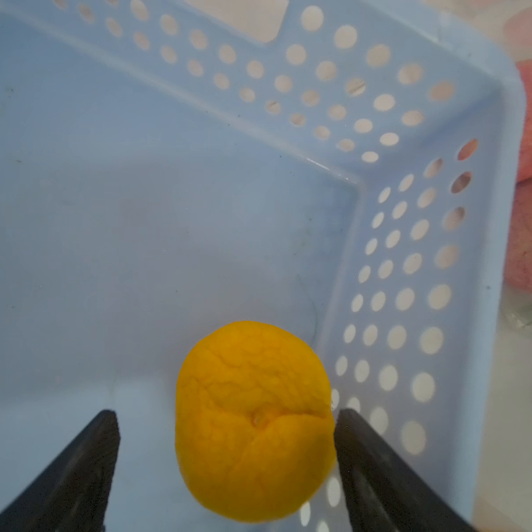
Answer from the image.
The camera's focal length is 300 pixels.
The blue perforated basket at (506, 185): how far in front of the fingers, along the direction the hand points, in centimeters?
4.0

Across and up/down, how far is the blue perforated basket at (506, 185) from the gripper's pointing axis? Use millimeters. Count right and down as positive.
96, -63

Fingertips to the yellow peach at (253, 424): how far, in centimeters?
0.8

